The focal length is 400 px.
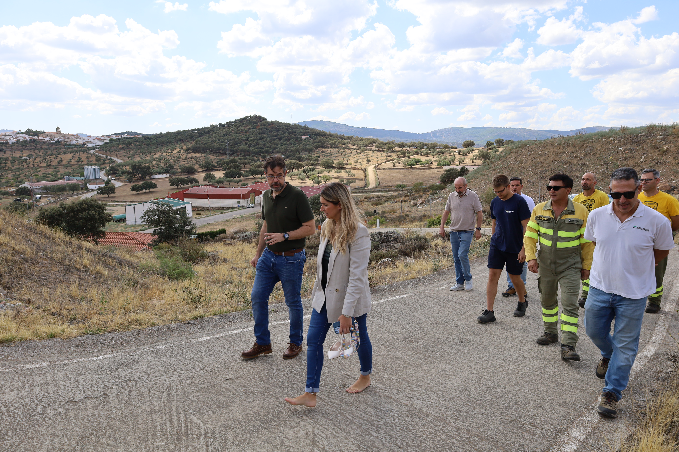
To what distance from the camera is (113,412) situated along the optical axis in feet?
10.5

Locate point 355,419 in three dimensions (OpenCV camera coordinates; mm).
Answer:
(130, 1550, 3186)

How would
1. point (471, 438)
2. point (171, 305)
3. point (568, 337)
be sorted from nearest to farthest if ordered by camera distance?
1. point (471, 438)
2. point (568, 337)
3. point (171, 305)

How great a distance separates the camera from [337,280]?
3209 millimetres

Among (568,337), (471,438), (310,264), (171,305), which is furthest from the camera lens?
(310,264)

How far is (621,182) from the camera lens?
3.38 metres

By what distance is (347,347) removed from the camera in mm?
3168

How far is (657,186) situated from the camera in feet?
19.6

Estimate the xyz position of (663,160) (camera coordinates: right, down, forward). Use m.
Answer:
(20.06, -4.03, 24.58)

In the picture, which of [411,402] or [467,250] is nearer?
[411,402]

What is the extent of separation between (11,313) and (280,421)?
14.4 ft

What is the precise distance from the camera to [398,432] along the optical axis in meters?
3.01

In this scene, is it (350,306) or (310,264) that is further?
(310,264)

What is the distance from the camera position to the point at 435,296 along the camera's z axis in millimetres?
6938

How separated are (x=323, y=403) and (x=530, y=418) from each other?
169cm

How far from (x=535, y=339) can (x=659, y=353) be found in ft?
4.03

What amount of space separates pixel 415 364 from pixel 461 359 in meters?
0.56

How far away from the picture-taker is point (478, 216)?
6.94 m

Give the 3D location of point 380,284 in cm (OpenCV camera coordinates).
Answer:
(80, 114, 777)

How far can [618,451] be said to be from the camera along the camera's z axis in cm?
280

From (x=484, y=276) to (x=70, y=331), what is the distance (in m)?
7.42

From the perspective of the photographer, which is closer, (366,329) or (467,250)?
(366,329)

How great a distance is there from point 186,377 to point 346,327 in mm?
1812
